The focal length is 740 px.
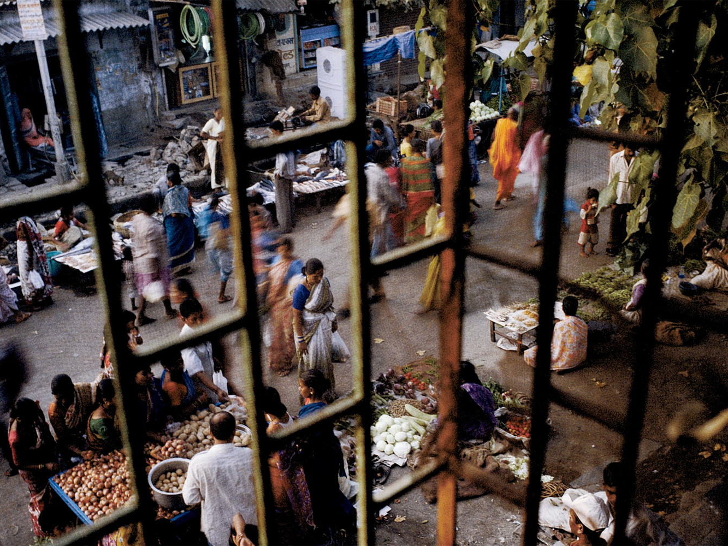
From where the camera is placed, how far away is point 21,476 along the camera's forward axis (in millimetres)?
5356

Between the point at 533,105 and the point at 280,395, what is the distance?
5.76 metres

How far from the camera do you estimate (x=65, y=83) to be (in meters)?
1.10

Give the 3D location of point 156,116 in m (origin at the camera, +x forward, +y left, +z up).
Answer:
(15.21, 4.32, 3.27)

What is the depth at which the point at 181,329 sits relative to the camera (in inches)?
302

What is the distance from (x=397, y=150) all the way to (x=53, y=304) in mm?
6539

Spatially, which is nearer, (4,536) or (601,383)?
(4,536)

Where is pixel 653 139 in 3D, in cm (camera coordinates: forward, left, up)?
(146, -56, 26)

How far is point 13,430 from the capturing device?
4974mm

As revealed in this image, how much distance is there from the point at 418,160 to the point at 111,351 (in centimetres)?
706

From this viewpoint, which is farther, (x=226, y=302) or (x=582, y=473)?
(x=226, y=302)

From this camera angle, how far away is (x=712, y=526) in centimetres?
514

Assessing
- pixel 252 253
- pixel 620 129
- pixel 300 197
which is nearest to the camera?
pixel 252 253

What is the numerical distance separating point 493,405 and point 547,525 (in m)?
1.43

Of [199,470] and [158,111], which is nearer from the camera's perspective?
[199,470]

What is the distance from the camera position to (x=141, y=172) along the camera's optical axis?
13.1m

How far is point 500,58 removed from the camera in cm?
1415

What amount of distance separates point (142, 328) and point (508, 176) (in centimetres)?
552

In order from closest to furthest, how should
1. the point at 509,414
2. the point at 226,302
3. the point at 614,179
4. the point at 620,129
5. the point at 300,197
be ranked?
the point at 614,179 < the point at 620,129 < the point at 509,414 < the point at 226,302 < the point at 300,197

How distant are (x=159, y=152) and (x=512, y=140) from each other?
7018 mm

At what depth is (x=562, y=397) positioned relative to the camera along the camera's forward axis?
166 centimetres

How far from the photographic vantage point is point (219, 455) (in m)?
4.35

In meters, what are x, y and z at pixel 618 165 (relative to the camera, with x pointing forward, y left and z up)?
(8.98, -3.05, 1.29)
